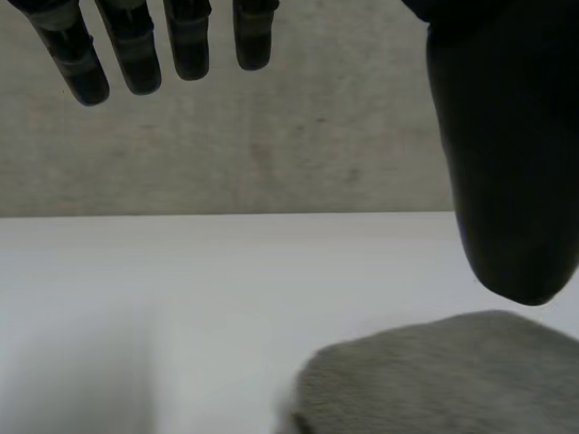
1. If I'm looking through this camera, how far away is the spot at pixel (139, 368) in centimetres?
I'd say 28.5 cm.
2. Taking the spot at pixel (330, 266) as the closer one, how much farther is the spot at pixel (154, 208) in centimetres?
15.7 cm.
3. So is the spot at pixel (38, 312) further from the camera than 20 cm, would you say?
Yep.
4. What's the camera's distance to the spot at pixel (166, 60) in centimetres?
Looks like 62.3 cm.
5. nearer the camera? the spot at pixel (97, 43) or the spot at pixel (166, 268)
The spot at pixel (166, 268), I think.
